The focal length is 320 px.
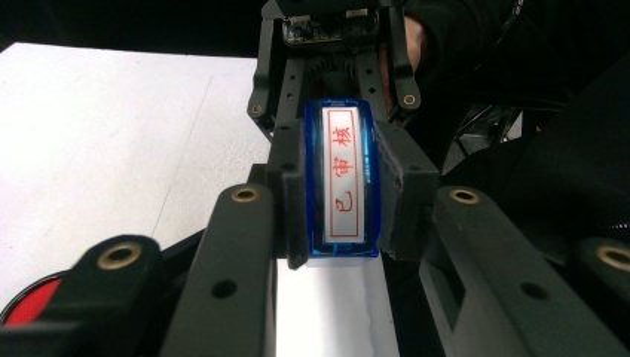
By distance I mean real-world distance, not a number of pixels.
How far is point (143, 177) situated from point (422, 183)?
310mm

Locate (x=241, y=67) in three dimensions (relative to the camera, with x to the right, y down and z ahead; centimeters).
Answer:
(-10.9, -16.8, 48.9)

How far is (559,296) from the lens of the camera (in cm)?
5.1

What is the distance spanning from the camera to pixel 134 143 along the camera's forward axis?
0.356 meters

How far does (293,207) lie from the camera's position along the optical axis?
88 mm

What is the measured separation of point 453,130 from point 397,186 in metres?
0.379

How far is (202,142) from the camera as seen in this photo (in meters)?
0.366

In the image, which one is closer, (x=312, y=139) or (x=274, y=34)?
(x=312, y=139)

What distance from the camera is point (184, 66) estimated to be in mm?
481

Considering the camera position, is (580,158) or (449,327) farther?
(580,158)

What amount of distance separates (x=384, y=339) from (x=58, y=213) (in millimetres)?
295

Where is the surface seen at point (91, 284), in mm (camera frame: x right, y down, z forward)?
(-37, 18, 54)

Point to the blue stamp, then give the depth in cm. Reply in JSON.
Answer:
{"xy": [342, 182], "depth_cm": 10.0}

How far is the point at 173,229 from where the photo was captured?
0.923 ft

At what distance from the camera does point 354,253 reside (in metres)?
0.101

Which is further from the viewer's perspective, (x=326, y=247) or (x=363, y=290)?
(x=363, y=290)

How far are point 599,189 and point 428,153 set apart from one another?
9.33 inches

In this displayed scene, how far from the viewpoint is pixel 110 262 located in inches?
2.38
